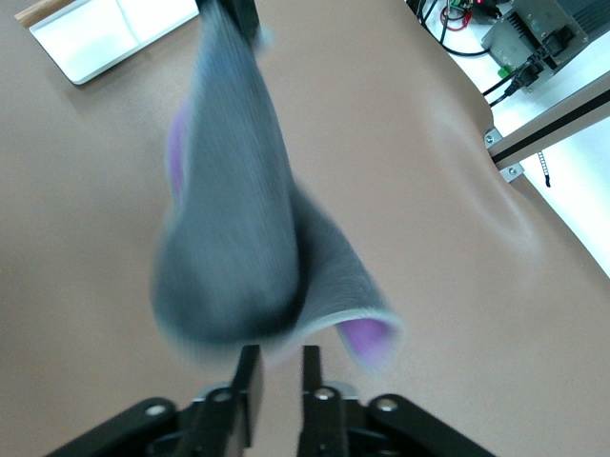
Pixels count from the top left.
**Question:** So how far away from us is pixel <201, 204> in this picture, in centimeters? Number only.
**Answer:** 17.6

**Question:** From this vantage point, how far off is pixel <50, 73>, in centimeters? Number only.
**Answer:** 50.8

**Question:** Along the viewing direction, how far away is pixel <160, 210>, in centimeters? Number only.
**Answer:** 49.1

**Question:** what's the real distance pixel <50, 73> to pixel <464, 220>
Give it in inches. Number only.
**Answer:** 24.5

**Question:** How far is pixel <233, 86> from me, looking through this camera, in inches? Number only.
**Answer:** 6.4

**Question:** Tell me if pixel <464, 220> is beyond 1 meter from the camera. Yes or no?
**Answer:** No.

